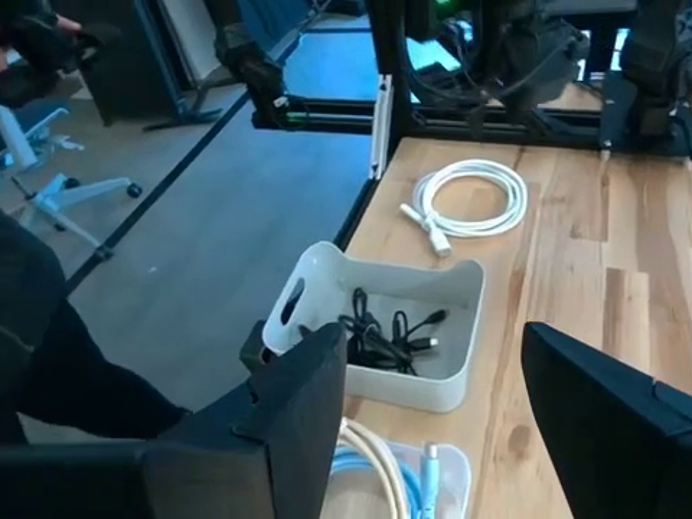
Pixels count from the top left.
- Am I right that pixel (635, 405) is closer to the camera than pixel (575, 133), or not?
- Yes.
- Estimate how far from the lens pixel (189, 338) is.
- 1.70 m.
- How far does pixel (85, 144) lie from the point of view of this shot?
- 2.84 m.
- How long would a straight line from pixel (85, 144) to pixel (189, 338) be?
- 1.75 m.
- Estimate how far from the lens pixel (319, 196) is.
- 2.07 m.
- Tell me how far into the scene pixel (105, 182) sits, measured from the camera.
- 2.32 m.
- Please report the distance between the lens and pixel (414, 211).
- 0.62 m.
